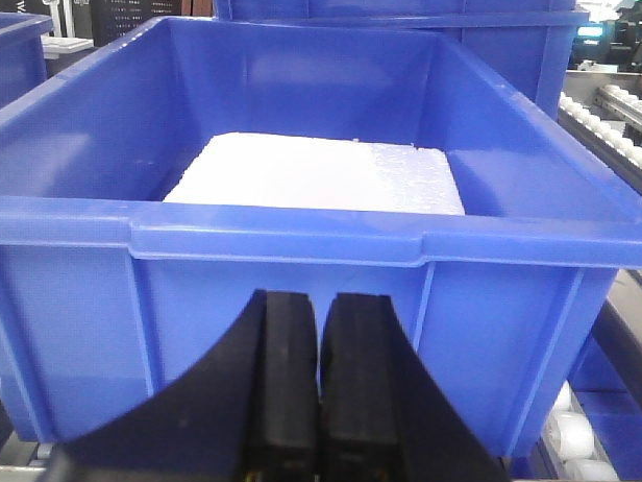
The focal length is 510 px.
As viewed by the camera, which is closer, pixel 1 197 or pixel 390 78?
pixel 1 197

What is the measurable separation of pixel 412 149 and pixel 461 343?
0.323 m

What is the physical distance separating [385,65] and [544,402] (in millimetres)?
453

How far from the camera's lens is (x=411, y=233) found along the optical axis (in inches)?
8.38

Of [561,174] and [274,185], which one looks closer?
[561,174]

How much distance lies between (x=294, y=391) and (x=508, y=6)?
2.141 ft

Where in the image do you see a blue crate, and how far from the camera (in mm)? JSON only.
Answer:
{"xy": [296, 270], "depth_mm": 240}

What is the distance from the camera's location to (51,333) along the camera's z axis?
262 millimetres

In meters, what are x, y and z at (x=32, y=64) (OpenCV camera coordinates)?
(-0.355, -0.218, 0.619)

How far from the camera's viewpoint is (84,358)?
0.895 ft

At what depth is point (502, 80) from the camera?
1.440 feet

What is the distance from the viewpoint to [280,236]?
208 millimetres

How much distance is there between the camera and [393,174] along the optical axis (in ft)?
1.612

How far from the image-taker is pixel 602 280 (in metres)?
0.252

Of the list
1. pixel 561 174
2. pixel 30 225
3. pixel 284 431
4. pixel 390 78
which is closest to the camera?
pixel 284 431

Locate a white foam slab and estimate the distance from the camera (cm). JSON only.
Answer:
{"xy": [318, 173], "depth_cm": 48.3}

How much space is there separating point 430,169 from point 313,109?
0.215 meters

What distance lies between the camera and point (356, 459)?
7.4cm

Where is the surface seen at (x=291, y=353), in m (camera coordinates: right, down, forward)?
(-0.005, 0.020, 0.094)
